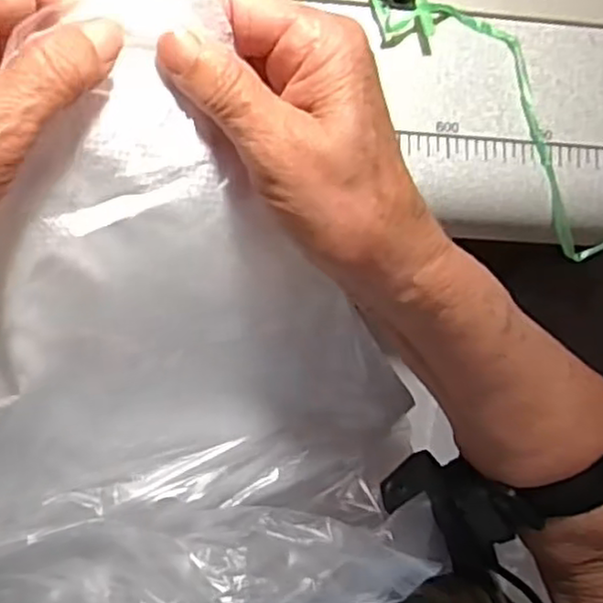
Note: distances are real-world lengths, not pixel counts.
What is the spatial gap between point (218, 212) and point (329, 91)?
0.061 metres

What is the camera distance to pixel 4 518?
0.282 meters

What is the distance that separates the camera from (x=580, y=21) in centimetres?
39.5

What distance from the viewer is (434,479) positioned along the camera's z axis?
342 millimetres

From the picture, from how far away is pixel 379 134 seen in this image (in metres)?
0.245

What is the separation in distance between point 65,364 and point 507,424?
18.5 cm

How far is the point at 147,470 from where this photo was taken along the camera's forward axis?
31.1 centimetres

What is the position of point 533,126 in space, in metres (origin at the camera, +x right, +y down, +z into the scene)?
(0.116, -0.087, 0.377)

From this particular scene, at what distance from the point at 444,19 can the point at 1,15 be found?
0.787 feet

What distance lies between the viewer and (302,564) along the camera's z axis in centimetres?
28.4

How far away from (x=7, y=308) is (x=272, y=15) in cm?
13.6

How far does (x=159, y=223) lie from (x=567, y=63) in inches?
9.70

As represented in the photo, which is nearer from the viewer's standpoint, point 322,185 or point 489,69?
point 322,185

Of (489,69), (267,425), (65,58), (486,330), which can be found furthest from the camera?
(489,69)

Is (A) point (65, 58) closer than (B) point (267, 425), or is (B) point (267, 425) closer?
(A) point (65, 58)

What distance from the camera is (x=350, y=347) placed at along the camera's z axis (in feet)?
1.105

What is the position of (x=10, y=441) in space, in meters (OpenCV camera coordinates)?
(-0.119, 0.057, 0.270)

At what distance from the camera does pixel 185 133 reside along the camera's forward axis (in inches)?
9.96

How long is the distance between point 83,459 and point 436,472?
6.71 inches

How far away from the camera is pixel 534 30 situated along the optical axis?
0.390 m

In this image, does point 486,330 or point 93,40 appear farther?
point 486,330

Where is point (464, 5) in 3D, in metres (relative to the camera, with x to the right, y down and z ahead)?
(0.082, -0.152, 0.386)

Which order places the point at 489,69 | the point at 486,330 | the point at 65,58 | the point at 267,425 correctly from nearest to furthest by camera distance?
the point at 65,58
the point at 486,330
the point at 267,425
the point at 489,69
